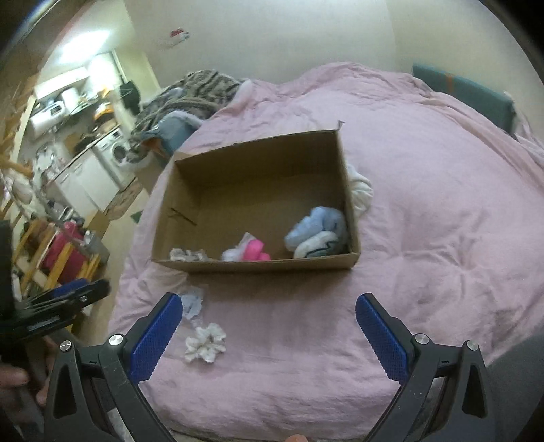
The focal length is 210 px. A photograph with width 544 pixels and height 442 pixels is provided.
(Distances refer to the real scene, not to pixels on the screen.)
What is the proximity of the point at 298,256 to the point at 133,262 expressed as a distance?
40.8cm

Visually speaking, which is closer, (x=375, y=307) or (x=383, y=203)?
(x=375, y=307)

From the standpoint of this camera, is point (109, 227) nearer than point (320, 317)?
No

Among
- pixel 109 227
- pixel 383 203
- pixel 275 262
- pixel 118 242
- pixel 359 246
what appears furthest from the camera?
pixel 109 227

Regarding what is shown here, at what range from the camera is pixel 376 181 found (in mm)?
382

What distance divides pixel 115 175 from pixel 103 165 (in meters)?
0.248

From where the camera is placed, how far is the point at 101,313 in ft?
3.284

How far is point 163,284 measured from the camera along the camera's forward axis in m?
0.343

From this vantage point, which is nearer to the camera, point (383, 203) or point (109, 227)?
point (383, 203)

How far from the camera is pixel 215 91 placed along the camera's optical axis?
2.716 ft

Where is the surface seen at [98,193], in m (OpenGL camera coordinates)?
(-2.193, 0.540, -1.965)

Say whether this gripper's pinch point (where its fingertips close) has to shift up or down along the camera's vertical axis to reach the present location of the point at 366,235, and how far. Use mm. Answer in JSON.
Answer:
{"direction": "up", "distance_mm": 38}

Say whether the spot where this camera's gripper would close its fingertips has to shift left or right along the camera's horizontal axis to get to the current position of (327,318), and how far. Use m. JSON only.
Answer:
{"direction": "right", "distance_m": 0.069}

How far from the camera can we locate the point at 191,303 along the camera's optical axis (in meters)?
0.295

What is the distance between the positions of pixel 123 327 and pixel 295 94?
4.925 feet

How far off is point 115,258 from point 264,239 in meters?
1.614

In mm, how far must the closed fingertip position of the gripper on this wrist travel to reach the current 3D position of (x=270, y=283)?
173

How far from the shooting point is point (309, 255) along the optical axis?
0.852 ft

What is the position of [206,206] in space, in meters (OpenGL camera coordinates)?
(-0.129, 0.058, -0.407)

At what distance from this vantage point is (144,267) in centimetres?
41.9

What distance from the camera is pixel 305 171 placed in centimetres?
35.8

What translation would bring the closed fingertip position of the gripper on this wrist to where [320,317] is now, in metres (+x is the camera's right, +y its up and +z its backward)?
(0.060, -0.065, -0.111)

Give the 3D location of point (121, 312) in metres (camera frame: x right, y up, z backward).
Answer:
(-0.306, -0.158, -0.328)

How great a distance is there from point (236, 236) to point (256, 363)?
214mm

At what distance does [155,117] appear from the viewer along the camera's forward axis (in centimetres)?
68.3

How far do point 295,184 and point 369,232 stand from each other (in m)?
0.155

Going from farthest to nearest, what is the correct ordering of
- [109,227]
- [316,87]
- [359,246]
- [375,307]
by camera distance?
[109,227] > [316,87] > [359,246] > [375,307]
